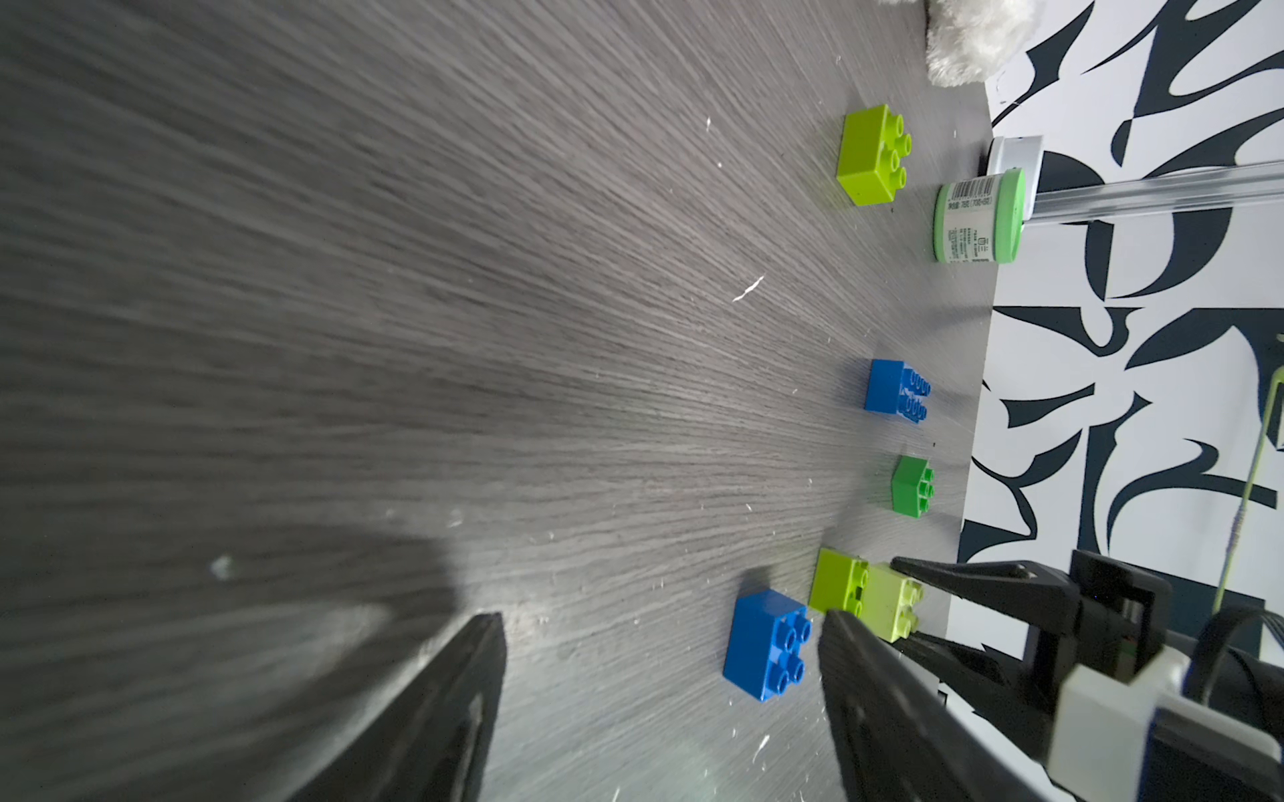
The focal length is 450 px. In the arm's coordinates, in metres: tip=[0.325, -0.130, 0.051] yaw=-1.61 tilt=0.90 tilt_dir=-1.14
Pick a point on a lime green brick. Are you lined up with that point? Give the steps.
Lime green brick: at (876, 140)
Where the gripper would land if lowered vertically: (554, 580)
Offset right in the picture ~ 0.168 m
Offset up in the picture ~ 0.145 m
Picture right, in the arm's axes = (cos(yaw), sin(yaw)) = (cos(-1.61), sin(-1.61)) = (-0.039, -0.999)
Picture up, in the arm's axes = (-sin(yaw), cos(yaw)) = (0.999, -0.039)
Move = offset right * picture right + offset up * picture up = 0.168 * (-0.039, -0.999) + 0.145 * (0.999, -0.039) = (0.138, -0.173) m
Goal = tip + move = (0.325, -0.130) + (0.138, -0.173) = (0.463, -0.303) m
Length of the move = sqrt(0.138**2 + (-0.173)**2) = 0.221 m
Lined up (within 0.02 m)? 0.221 >= 0.02, so no
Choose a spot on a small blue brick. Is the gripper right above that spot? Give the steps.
Small blue brick: at (764, 666)
Where the gripper would land if lowered vertically: (554, 580)
Offset right in the picture ~ 0.088 m
Offset up in the picture ~ -0.063 m
Picture right, in the arm's axes = (cos(yaw), sin(yaw)) = (cos(-1.61), sin(-1.61)) = (-0.039, -0.999)
Picture up, in the arm's axes = (-sin(yaw), cos(yaw)) = (0.999, -0.039)
Move = offset right * picture right + offset up * picture up = 0.088 * (-0.039, -0.999) + (-0.063) * (0.999, -0.039) = (-0.066, -0.085) m
Goal = tip + move = (0.325, -0.130) + (-0.066, -0.085) = (0.259, -0.215) m
Length of the move = sqrt((-0.066)**2 + (-0.085)**2) = 0.108 m
Lined up (within 0.02 m)? 0.108 >= 0.02, so no
